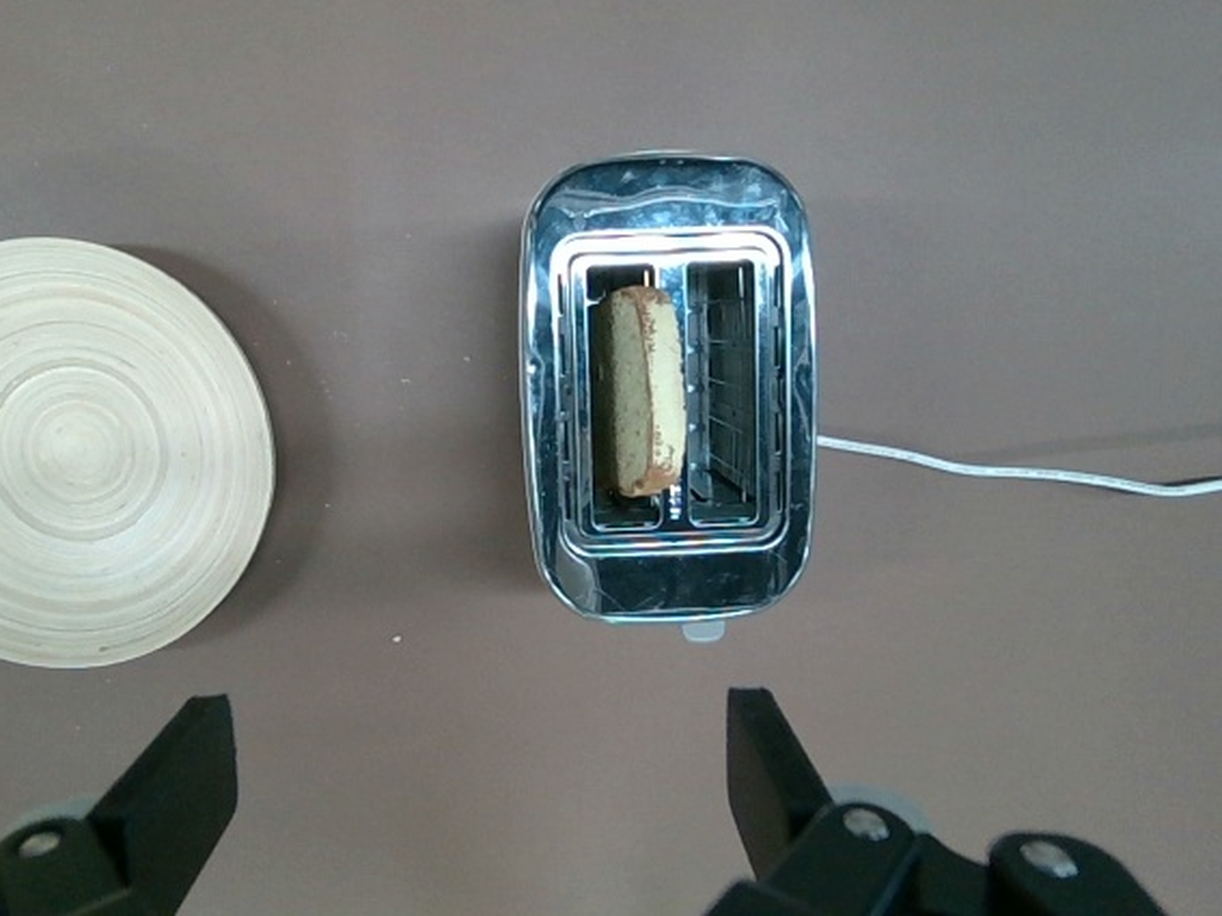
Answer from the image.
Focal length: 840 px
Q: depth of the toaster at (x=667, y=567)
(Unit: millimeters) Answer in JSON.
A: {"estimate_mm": 442}
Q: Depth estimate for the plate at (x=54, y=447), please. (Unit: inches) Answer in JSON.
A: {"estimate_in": 23.7}
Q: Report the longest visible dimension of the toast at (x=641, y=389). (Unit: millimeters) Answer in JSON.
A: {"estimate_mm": 107}
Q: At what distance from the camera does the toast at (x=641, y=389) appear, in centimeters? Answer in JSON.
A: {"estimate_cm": 40.9}
